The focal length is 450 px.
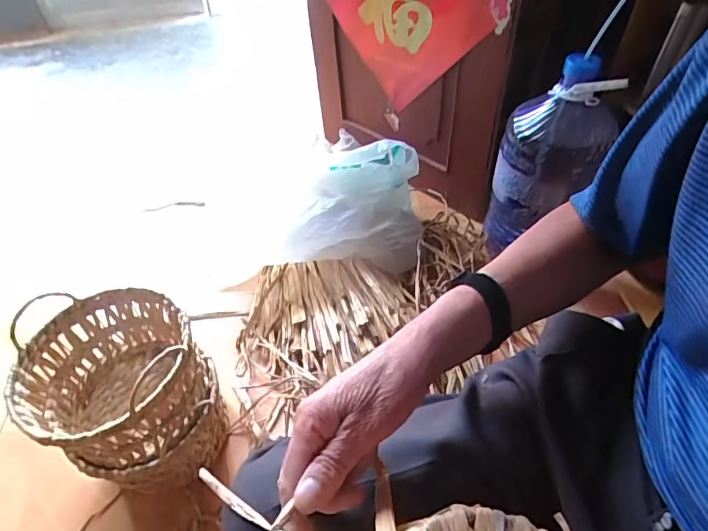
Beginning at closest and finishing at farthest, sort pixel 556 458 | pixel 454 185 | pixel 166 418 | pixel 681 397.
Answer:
pixel 681 397, pixel 556 458, pixel 166 418, pixel 454 185

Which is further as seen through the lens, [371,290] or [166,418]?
[371,290]

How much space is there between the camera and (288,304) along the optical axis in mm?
1029

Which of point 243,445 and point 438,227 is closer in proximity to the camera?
point 243,445

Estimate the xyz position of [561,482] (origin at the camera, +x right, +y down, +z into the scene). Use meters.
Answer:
(0.174, 0.183, 0.376)

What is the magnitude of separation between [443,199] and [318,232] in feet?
1.583

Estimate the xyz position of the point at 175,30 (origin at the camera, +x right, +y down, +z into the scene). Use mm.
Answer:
(-991, -1303, 2484)

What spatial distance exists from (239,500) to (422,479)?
0.155m

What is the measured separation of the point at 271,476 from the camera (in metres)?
0.397

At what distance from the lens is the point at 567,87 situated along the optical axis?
0.860m

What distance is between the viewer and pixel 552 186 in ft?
2.935

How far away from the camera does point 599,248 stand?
39.2 cm

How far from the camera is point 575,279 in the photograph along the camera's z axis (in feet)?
1.316

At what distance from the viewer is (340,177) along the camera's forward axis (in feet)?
3.399

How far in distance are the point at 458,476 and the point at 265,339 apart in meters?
0.698

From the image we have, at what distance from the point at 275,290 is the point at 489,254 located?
554mm

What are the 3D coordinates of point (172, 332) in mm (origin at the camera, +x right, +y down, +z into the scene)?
(-329, 121, 811)

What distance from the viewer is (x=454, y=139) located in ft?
3.807

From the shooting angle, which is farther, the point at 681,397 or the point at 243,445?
the point at 243,445

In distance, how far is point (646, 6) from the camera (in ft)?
2.611

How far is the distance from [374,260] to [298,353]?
0.898 feet

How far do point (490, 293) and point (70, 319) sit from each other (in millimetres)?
707

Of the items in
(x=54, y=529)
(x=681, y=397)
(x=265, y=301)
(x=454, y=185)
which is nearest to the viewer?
(x=681, y=397)
